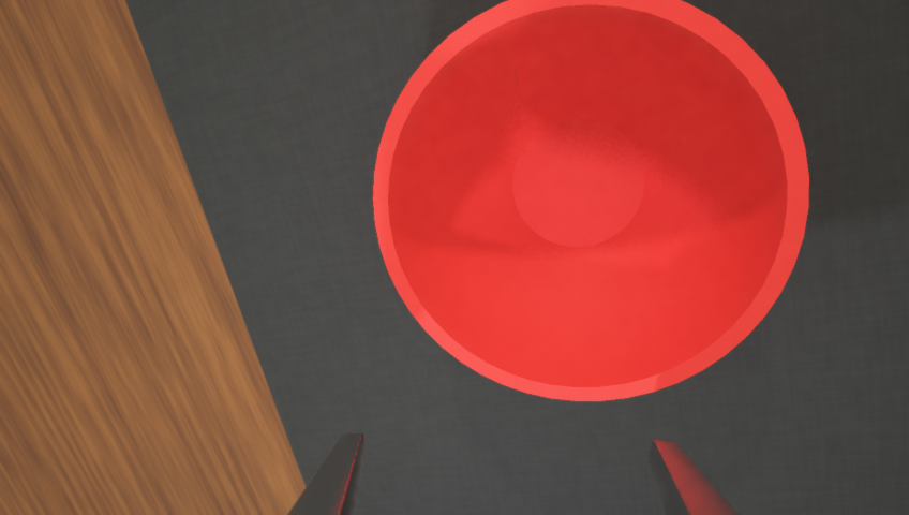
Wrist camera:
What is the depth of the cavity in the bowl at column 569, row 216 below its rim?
42 millimetres.

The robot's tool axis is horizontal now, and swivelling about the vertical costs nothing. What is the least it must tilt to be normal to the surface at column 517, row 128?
55 degrees.

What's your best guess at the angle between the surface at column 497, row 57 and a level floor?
66 degrees.

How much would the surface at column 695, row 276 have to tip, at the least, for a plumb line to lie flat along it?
32 degrees.

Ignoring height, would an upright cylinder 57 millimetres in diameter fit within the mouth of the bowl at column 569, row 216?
Yes.

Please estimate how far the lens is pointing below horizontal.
67 degrees.

